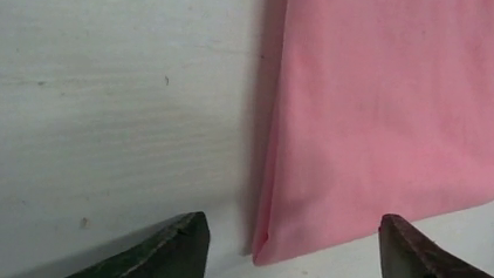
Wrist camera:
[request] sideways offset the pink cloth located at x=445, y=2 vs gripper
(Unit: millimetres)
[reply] With respect to the gripper tips, the lateral displacement of the pink cloth located at x=445, y=2 is 59 millimetres right.
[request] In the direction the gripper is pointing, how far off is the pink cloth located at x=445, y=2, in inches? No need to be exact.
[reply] The approach depth from the fingertips to the pink cloth located at x=445, y=2 is about 3 inches.
